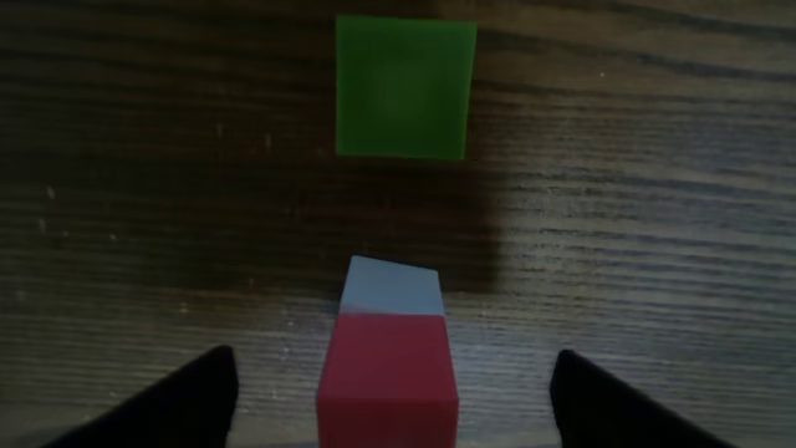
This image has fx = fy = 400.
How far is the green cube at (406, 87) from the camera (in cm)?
7.6
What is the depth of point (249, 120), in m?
0.105
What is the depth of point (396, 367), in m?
0.077
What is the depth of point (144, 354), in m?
0.131
